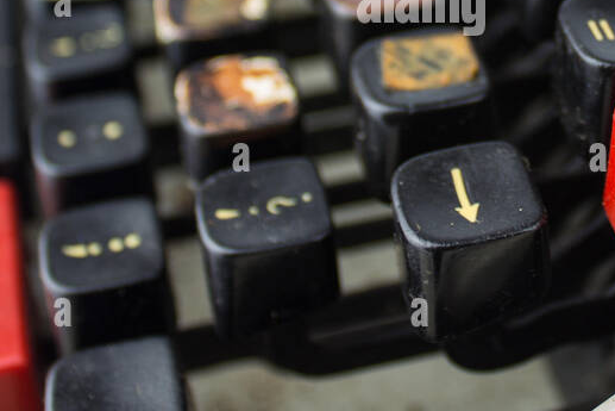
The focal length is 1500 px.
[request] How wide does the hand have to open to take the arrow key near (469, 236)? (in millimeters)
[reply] 13 millimeters
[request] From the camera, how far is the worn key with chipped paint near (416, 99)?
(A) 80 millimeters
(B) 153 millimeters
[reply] B
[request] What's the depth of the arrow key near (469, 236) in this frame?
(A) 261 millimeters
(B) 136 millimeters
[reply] B
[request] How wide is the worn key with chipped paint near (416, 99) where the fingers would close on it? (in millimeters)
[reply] 14 millimeters
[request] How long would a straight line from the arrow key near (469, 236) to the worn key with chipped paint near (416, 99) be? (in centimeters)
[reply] 2.1 centimeters
